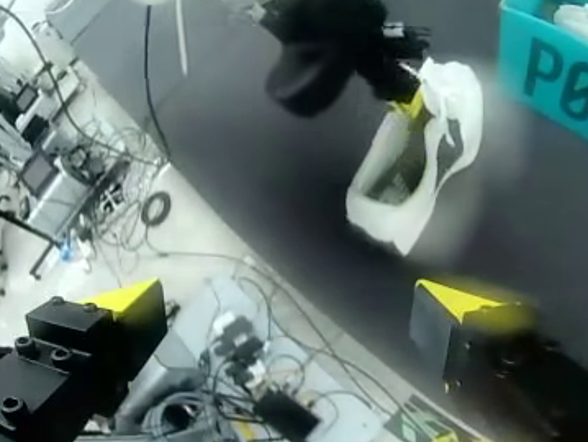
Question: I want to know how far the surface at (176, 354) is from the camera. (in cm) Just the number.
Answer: 110.8

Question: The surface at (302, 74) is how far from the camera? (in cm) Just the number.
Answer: 22.8

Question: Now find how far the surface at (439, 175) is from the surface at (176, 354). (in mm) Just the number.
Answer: 1063

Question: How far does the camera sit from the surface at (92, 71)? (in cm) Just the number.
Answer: 101.7

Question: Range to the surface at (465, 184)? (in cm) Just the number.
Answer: 40.9

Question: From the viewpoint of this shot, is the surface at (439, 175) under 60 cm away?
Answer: yes

